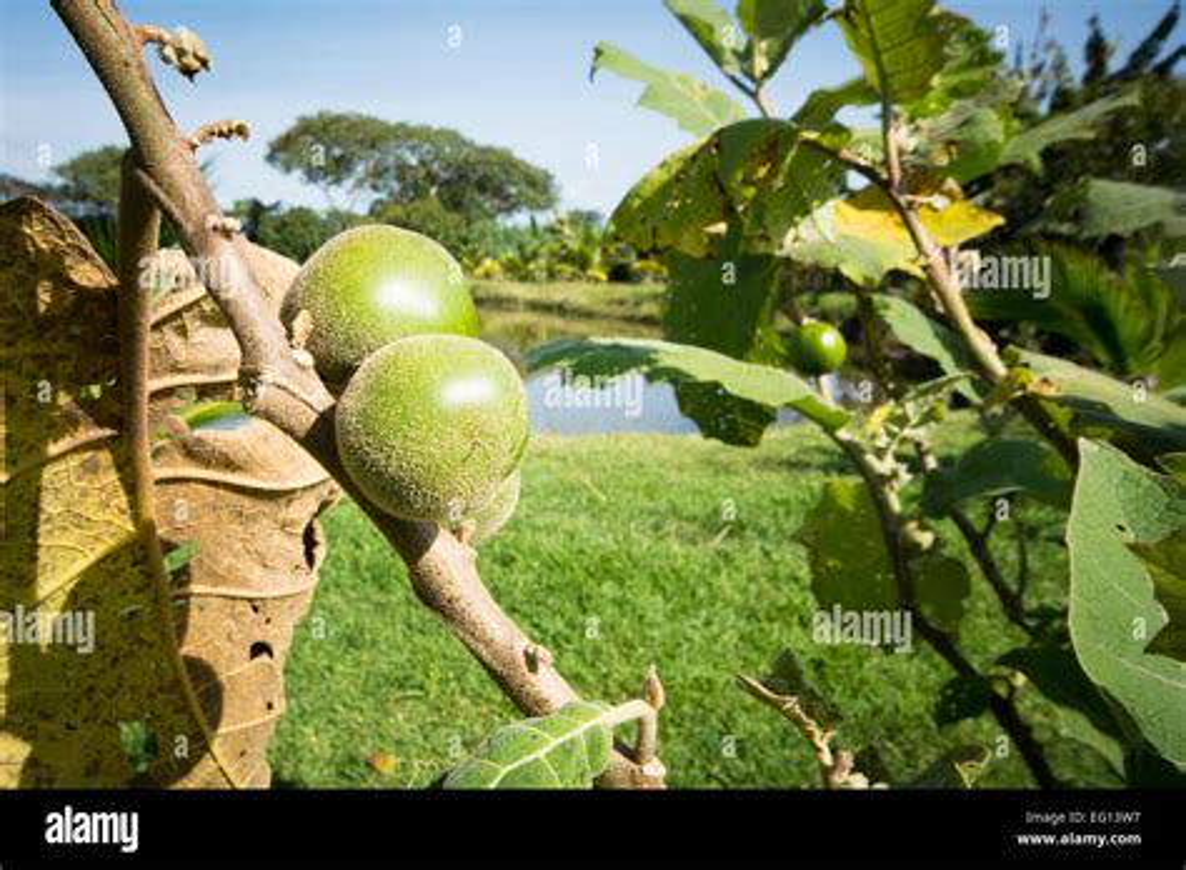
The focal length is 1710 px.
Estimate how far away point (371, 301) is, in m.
0.534
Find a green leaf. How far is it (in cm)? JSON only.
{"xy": [689, 371], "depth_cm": 72.8}
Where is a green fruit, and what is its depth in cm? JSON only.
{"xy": [376, 296], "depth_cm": 53.5}
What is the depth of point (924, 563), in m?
0.997
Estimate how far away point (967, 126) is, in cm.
96.8
